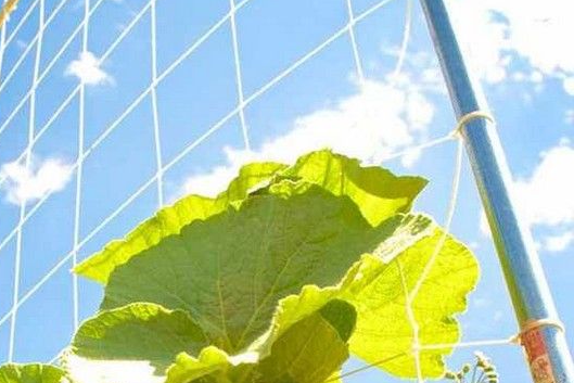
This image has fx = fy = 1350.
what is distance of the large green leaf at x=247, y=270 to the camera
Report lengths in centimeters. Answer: Approx. 108.2 centimeters.
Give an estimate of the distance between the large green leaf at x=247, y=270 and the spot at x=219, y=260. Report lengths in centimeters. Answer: Approx. 2.5 centimeters.
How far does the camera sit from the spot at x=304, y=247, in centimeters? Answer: Approx. 106.6 centimeters.
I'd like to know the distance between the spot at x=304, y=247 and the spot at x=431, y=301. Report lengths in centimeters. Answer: Approx. 12.4 centimeters.
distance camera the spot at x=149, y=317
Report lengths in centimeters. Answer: Approx. 102.6 centimeters.
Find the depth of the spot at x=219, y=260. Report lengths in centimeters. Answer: Approx. 108.8 centimeters.
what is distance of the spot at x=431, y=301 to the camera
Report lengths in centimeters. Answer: Approx. 110.9 centimeters.
